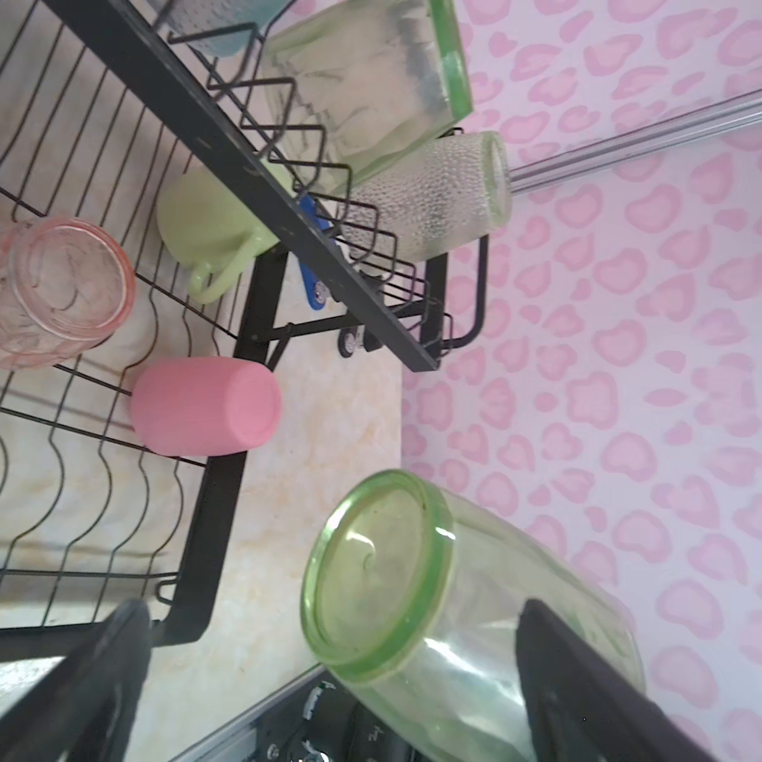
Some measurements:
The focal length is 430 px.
- If the items were listed from top to bottom as they appear in the image, would the solid pink cup come after the pale-green mug?
- Yes.
- Would the right arm have the shorter reach to the solid pink cup, if arms stood at the photo's left and right edges?
- No.
